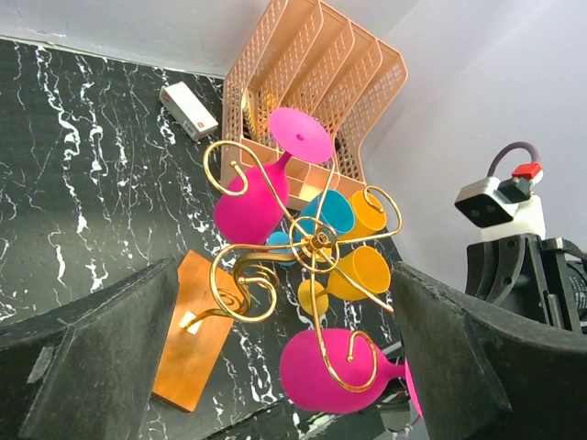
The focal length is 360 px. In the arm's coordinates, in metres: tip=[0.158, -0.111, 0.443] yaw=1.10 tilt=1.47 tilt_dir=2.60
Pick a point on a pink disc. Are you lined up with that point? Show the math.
Pink disc: pixel (300, 135)
Spot straight below the gripper: (91, 390)
Error right in the image ≈ 0.083 m
Error up in the image ≈ 0.212 m
Image right, in the arm's axes = (cos(yaw), sin(yaw)) = (cos(1.10), sin(1.10)) = (0.454, 0.891)
Image up, in the arm's axes = (-sin(yaw), cos(yaw)) = (-0.891, 0.454)
Move = error right * image right + error up * image up = 0.083 * (0.454, 0.891) + 0.212 * (-0.891, 0.454) = (-0.151, 0.170) m
Goal = tip + move = (0.158, -0.111) + (-0.151, 0.170) = (0.007, 0.059) m
Length of the move = sqrt((-0.151)^2 + 0.170^2) = 0.227 m
Lined up (within 0.02 m)? 0.227 >= 0.02, so no
